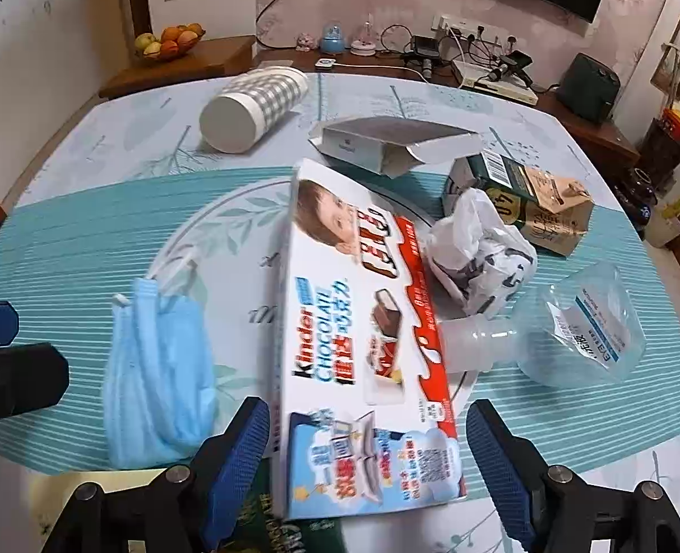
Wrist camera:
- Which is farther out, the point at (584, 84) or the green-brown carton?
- The point at (584, 84)
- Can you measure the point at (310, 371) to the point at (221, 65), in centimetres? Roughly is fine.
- ~110 cm
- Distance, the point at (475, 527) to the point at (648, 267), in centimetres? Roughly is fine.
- ~29 cm
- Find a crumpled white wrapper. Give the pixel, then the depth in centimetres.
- (481, 254), 17 cm
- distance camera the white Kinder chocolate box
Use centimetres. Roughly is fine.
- ~15 cm
